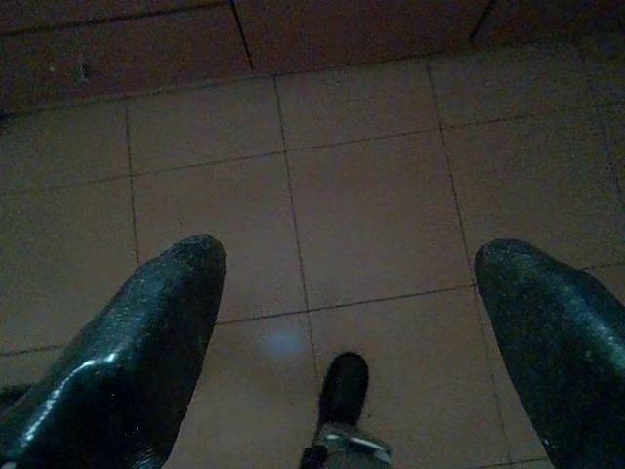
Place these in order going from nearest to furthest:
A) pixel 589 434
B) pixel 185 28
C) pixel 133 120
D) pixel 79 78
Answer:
pixel 589 434 → pixel 185 28 → pixel 79 78 → pixel 133 120

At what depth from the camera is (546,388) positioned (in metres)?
0.070

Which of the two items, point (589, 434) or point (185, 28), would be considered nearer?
point (589, 434)

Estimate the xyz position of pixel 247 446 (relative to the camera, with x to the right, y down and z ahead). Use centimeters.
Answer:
(-10.2, 35.8, 63.2)

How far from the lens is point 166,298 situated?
0.067m

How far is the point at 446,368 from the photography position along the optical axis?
634 millimetres

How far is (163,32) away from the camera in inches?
21.51

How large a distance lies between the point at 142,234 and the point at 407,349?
1.624 ft

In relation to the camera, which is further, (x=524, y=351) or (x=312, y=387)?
(x=312, y=387)

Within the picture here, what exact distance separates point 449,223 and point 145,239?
531mm

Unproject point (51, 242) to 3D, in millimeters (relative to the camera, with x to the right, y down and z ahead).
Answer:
(-459, 30, 693)

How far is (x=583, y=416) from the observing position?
0.201ft

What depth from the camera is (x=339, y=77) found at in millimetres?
716

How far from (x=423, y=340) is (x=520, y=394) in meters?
0.604

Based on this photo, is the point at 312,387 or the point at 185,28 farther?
the point at 312,387

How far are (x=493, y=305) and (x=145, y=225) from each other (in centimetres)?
68.8

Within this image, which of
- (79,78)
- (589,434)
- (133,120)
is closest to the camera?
(589,434)

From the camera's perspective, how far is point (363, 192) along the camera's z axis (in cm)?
68.7

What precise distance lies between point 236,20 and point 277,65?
0.460ft

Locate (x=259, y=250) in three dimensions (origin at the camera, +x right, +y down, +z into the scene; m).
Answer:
(-0.089, 0.042, 0.680)

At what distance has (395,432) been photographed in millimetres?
621

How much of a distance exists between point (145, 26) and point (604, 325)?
2.007ft

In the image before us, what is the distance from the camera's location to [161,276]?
0.236 ft
